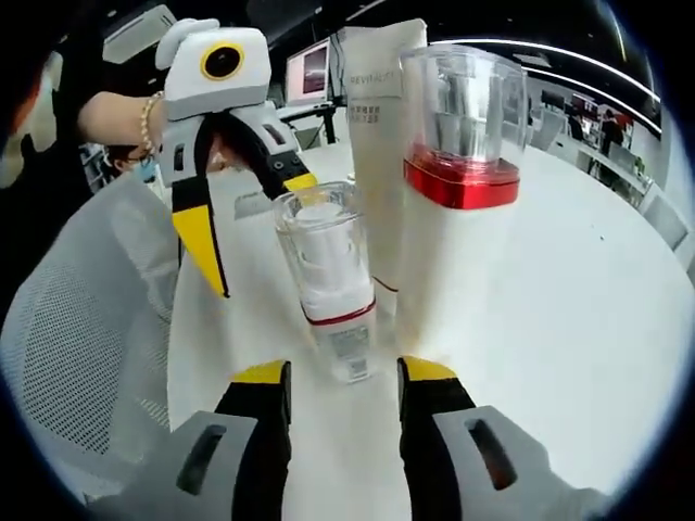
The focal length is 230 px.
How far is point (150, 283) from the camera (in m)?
0.231
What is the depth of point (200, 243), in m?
0.104
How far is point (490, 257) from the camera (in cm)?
7.7
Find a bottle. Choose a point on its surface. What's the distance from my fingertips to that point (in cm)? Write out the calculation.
Where the fingertips would meet: pixel (363, 355), depth ≈ 12.8 cm
Bottle: pixel (319, 228), depth ≈ 6.3 cm
Forward = object depth − fingertip depth = 6.3 − 12.8 = -6.5 cm
Right of the fingertips ≈ -1.8 cm
Down from the fingertips ≈ -6.4 cm
Total distance = √(forward² + right² + down²) = √((-6.5)² + (-1.8)² + (-6.4)²) = 9.3 cm
